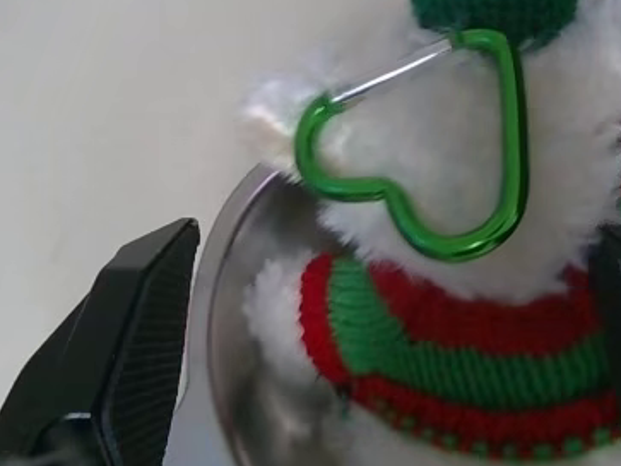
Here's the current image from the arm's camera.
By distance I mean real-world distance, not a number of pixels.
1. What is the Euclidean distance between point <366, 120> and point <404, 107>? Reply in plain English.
Taking depth into account, point <366, 120> and point <404, 107> are 0.7 cm apart.
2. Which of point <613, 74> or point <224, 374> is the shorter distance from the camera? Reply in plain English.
Between point <613, 74> and point <224, 374>, the lens is nearest to point <613, 74>.
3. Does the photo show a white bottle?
No.
